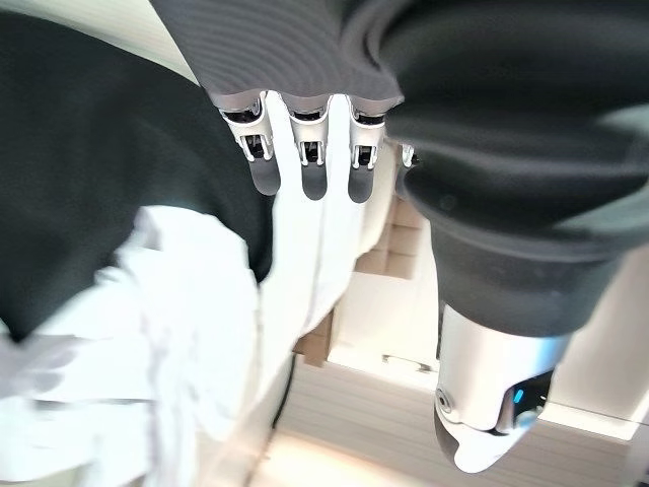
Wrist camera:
<question>Find the depth of the surface at [45, 321]. Use metres.</question>
<answer>The surface at [45, 321] sits about 0.220 m away.</answer>
<question>Give me the depth of the surface at [161, 393]. Use metres.</question>
<answer>It's about 0.333 m away.</answer>
<question>Range to the surface at [440, 440] (metres)?</question>
<answer>0.100 m or so.</answer>
<question>How far is the surface at [51, 285] from where the picture was taken (metres)?</question>
<answer>Its depth is about 0.223 m.</answer>
<question>does the surface at [158, 58] exceed 0.19 m in distance from the camera
Reply YES or NO.</question>
<answer>YES</answer>
<question>I wonder if the surface at [143, 326] is further away from the camera than the surface at [230, 271]. Reply YES or NO.</question>
<answer>NO</answer>
<question>Say how far the surface at [158, 58] is from the surface at [230, 271]. Use metres.</question>
<answer>Roughly 0.215 m in a straight line.</answer>
